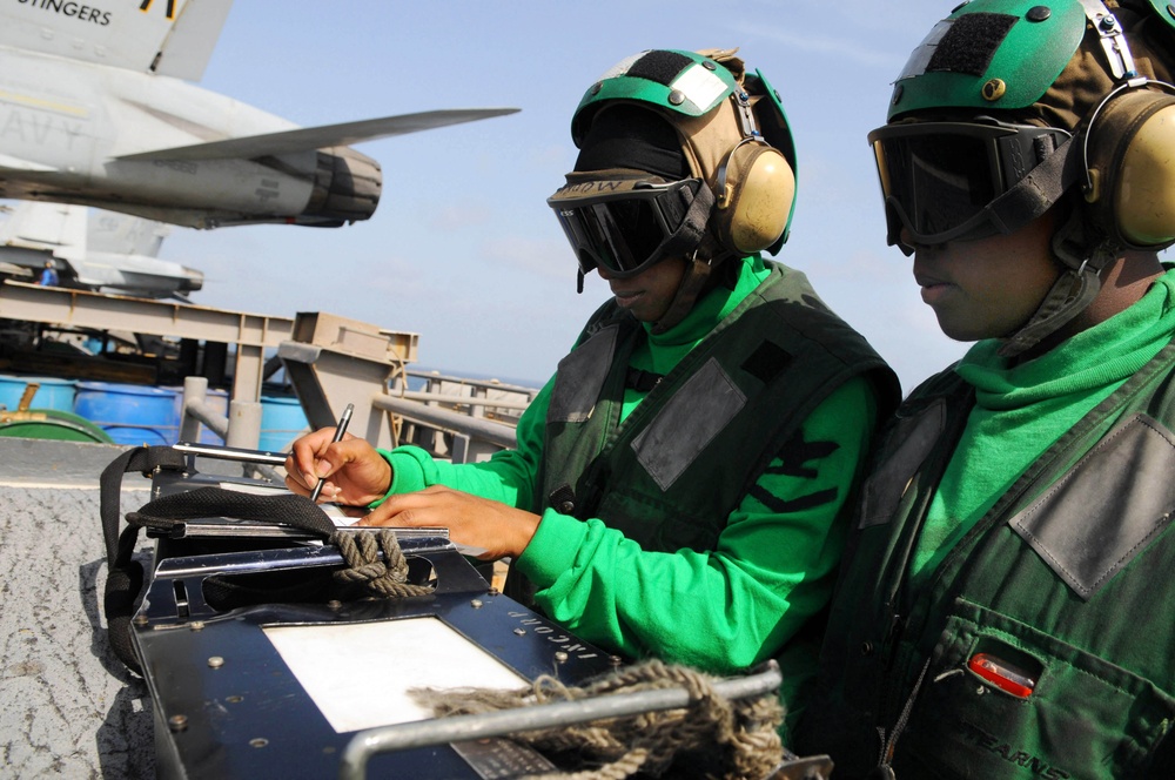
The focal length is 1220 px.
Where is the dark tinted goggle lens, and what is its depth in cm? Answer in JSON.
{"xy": [952, 174], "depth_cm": 110.2}
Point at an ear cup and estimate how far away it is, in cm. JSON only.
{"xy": [752, 197], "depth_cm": 130.7}
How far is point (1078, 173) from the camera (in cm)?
106.1
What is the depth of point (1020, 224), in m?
1.07
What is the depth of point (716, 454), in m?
1.24
